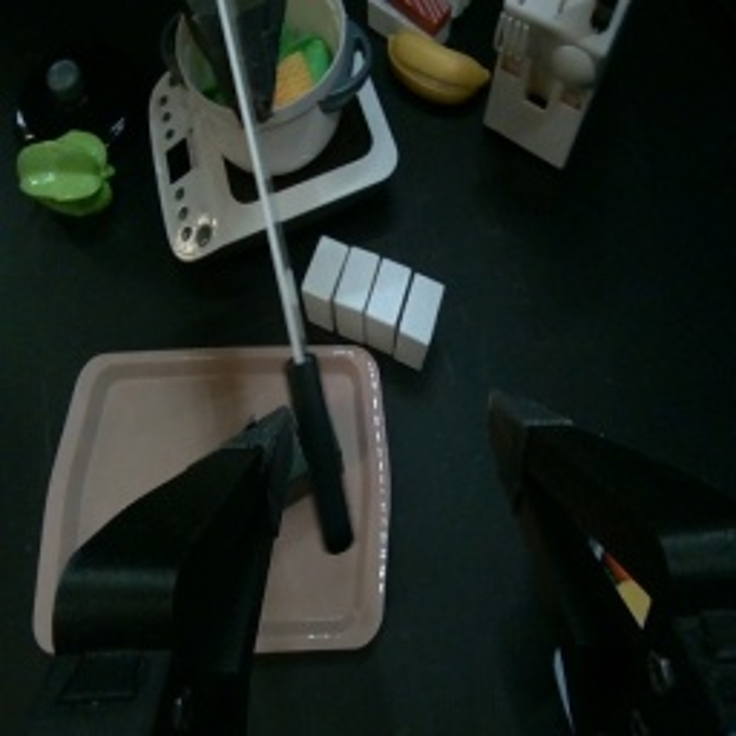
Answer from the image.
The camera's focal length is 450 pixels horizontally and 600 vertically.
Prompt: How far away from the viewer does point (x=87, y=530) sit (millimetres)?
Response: 304 mm

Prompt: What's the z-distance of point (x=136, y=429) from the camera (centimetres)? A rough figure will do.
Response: 33 cm

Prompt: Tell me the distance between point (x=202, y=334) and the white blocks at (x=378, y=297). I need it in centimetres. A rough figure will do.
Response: 14 cm

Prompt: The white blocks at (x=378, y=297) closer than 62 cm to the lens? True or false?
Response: true

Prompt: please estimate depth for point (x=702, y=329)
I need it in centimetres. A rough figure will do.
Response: 35 cm

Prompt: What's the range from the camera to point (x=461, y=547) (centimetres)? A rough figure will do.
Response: 30 cm

